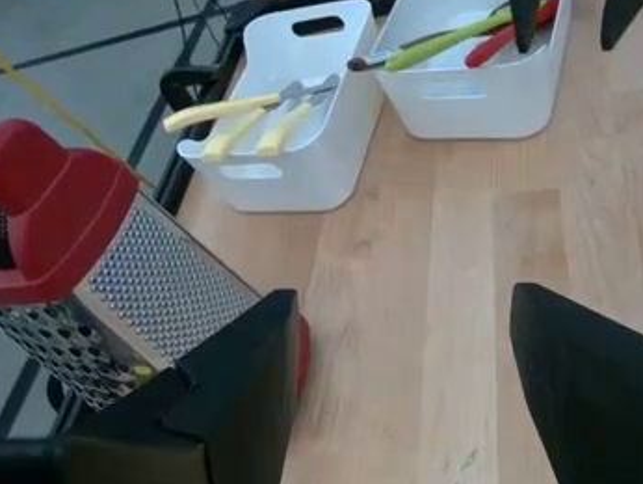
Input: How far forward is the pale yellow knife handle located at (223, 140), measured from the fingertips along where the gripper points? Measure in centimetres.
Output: 35.9 centimetres
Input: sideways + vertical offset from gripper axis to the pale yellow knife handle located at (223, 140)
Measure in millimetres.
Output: 104 millimetres to the left and 59 millimetres down
